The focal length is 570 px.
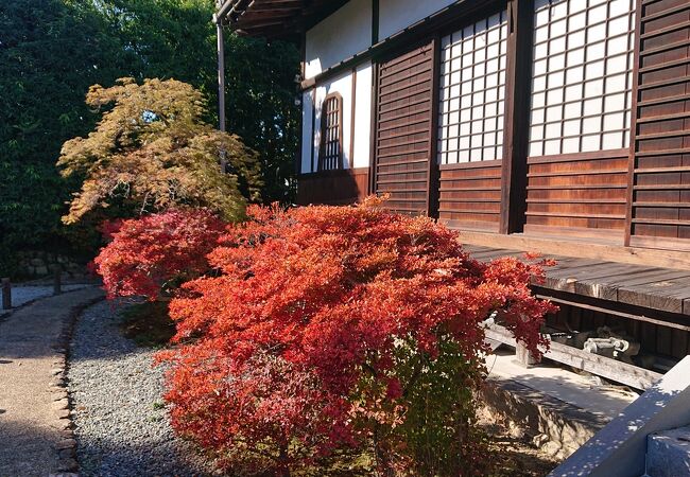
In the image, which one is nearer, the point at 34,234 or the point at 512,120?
the point at 512,120

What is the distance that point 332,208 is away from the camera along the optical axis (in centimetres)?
416

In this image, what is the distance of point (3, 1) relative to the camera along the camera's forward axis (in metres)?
12.9

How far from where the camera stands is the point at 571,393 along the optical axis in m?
4.80

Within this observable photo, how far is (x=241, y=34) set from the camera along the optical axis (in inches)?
461

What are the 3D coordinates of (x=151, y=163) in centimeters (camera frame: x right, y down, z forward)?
(-275, -106, 802)

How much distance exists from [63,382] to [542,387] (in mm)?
4722

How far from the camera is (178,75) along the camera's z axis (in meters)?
14.6

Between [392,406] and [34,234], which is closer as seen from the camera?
[392,406]

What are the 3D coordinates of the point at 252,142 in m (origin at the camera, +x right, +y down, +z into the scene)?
(-2.77, -2.87, 16.88)

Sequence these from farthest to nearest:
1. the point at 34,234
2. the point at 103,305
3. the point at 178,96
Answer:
the point at 34,234 > the point at 103,305 > the point at 178,96

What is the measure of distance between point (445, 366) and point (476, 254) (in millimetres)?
2554

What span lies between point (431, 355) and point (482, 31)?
468cm

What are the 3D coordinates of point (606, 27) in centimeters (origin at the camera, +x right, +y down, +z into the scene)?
(233, -189, 504)

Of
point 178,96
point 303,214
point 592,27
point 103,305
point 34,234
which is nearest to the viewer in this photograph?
point 303,214

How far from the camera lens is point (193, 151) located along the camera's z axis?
7953mm

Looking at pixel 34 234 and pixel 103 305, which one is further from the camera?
pixel 34 234

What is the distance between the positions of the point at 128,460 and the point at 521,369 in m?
3.66

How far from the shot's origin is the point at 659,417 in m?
2.92

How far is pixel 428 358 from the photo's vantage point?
3.42 m

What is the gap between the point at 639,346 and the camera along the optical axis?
4.84 meters

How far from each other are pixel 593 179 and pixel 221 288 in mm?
3515

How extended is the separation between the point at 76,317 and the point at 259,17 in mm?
6228
